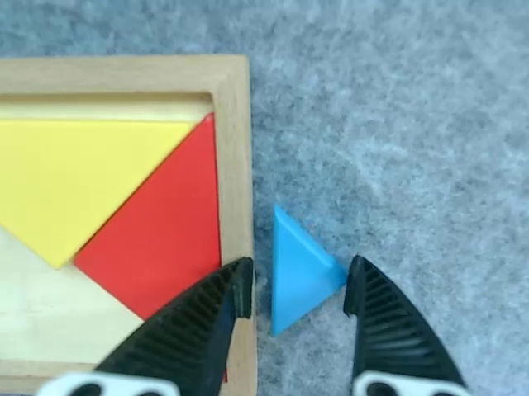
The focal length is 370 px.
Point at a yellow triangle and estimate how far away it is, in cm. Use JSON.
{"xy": [69, 172], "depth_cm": 11.0}
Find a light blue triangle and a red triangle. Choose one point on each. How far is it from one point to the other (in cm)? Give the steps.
Light blue triangle: pixel (307, 275), depth ≈ 11.8 cm
Red triangle: pixel (159, 243), depth ≈ 11.6 cm
Offset in the image plane ≈ 4.7 cm
Depth offset = 11.8 − 11.6 = 0.2 cm
Straight-line distance = √(offset in the image plane² + depth offset²) = √(4.7² + 0.2²) = 4.7 cm
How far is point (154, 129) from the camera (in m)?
0.104
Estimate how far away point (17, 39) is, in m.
0.108
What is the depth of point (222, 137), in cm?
10.5
